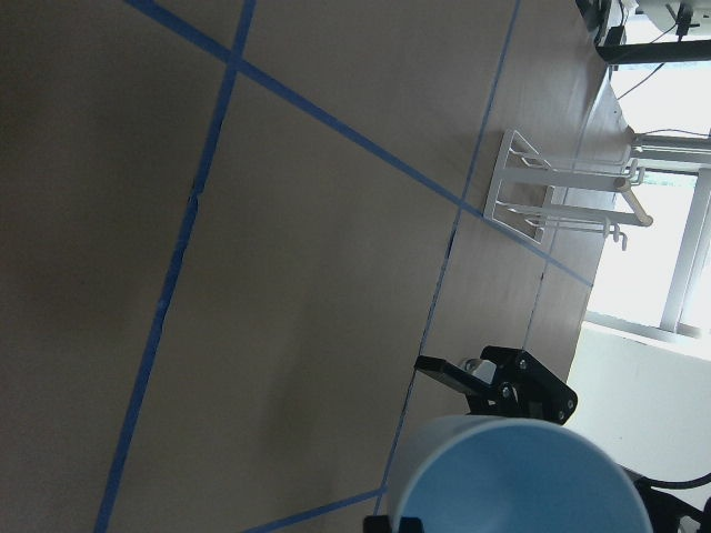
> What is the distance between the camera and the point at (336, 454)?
Depth: 0.58 meters.
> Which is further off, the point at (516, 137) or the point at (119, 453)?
My answer is the point at (516, 137).
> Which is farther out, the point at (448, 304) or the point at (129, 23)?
I'd go with the point at (448, 304).
